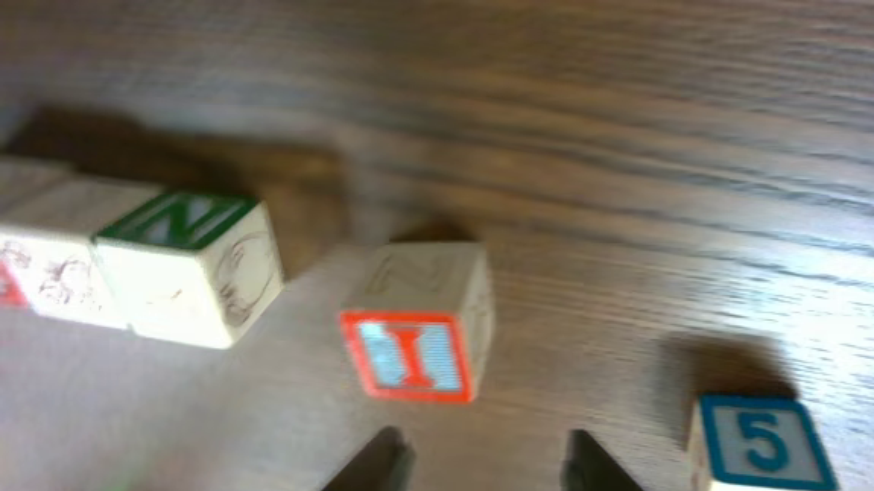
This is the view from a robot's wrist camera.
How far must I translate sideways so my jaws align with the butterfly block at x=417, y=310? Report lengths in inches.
left: 0.6in

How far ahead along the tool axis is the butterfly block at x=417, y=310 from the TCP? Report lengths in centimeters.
2.8cm

